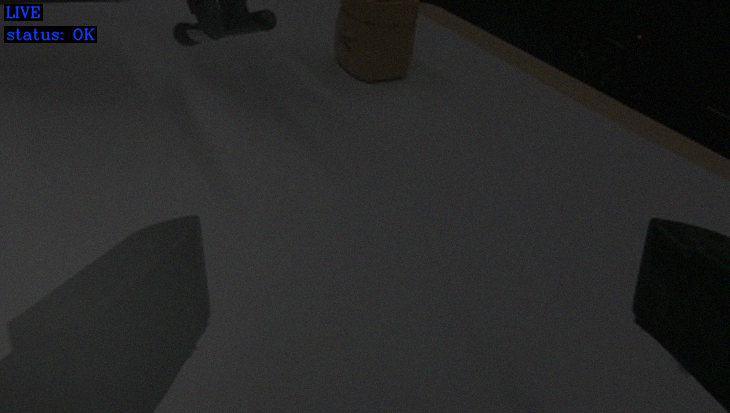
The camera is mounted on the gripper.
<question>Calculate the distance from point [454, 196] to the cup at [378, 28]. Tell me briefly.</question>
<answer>Straight line: 18.6 centimetres.</answer>
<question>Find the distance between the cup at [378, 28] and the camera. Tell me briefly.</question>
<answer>Looks like 41.1 centimetres.</answer>
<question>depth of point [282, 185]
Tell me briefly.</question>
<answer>Estimated at 30.9 centimetres.</answer>
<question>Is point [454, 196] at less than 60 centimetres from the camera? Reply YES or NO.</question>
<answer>YES.</answer>
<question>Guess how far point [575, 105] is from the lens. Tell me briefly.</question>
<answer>Point [575, 105] sits about 45.6 centimetres away.</answer>
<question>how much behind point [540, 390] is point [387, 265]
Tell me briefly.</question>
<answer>5.3 centimetres behind.</answer>
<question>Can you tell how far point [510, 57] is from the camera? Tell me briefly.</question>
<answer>It's about 60.0 centimetres away.</answer>
